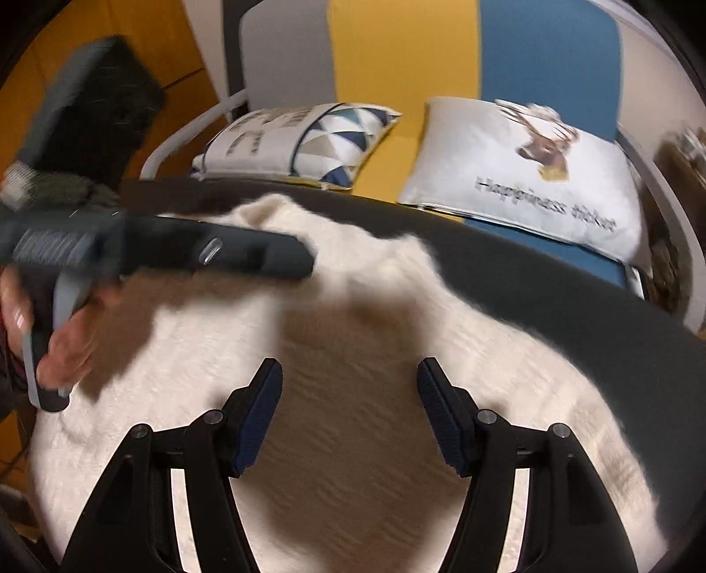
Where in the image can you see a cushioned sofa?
[397, 53]

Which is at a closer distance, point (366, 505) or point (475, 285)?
point (366, 505)

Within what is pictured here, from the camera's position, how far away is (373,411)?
0.11m

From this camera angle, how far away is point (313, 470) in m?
0.10

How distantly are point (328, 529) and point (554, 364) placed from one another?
0.428 feet

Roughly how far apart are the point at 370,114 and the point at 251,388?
62.8cm

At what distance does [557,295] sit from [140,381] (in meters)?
0.28

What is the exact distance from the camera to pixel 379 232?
0.607 ft

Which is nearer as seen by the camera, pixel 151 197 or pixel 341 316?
pixel 341 316

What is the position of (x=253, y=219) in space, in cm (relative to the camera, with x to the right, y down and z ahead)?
(-6.6, -5.4, 18.1)

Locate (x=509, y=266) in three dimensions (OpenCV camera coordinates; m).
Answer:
(0.106, -0.019, 0.156)

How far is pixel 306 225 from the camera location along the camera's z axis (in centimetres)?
17.8

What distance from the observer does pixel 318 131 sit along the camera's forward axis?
47.9 centimetres

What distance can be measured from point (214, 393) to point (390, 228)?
15.4cm

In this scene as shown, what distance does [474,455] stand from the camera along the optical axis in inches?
2.44

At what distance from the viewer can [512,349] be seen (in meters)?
0.11

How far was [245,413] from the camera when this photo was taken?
76 millimetres

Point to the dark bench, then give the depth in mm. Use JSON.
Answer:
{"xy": [573, 300], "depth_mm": 134}

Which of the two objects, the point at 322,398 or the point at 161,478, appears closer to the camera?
the point at 161,478
